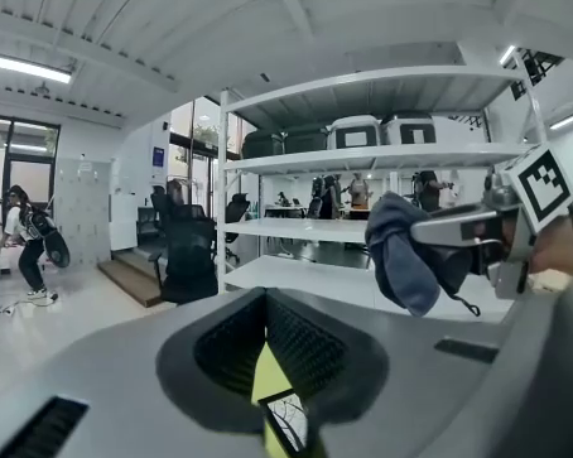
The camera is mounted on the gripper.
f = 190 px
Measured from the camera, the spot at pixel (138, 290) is 183.6 cm away.
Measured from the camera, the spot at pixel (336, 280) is 132.7 cm away.
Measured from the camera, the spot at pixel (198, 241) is 181.4 cm away.
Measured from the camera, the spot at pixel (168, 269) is 163.1 cm away.
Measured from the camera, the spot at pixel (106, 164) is 227.1 cm away.
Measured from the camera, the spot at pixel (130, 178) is 287.4 cm away.
